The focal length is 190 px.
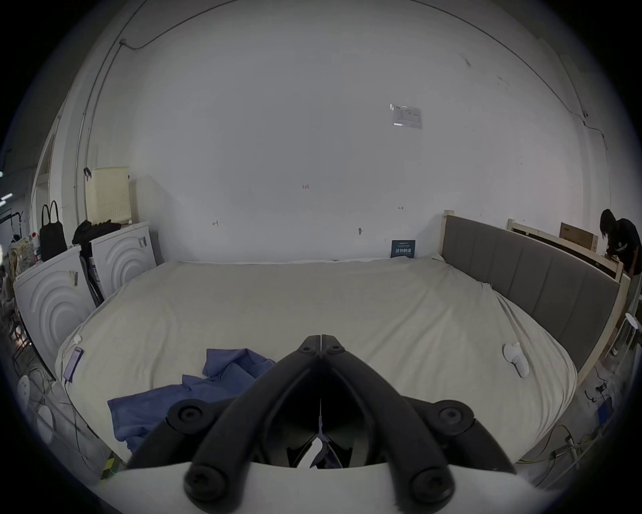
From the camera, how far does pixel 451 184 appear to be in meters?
1.086

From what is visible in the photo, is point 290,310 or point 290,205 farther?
point 290,205

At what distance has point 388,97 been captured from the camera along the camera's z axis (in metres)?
0.917

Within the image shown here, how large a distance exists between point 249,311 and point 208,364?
11.26 inches

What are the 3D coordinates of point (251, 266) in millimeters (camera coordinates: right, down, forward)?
(-415, 54, 1089)

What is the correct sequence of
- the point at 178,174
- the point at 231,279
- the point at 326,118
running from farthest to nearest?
the point at 178,174 > the point at 326,118 > the point at 231,279

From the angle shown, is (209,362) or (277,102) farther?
(277,102)

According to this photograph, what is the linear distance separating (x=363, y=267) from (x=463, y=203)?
94.6 cm

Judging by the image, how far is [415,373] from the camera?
0.377m

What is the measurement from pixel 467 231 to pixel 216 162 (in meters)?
1.625

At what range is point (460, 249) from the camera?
3.032ft

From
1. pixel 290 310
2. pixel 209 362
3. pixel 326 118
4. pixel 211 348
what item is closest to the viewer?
pixel 209 362

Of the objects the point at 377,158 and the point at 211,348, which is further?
the point at 377,158

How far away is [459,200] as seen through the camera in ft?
3.674

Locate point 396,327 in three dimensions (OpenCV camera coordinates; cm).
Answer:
(24.0, 22.3, 55.1)

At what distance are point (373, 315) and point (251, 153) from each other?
1150 millimetres

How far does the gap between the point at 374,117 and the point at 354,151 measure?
282 millimetres

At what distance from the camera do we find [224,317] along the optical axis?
604mm

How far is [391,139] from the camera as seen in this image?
1018 mm

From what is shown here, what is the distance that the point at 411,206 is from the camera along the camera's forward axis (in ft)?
3.776

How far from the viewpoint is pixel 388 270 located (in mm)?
991

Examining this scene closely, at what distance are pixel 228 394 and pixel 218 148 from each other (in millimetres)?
1351

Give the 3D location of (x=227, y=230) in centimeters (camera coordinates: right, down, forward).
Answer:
(-64.6, -18.5, 120.6)
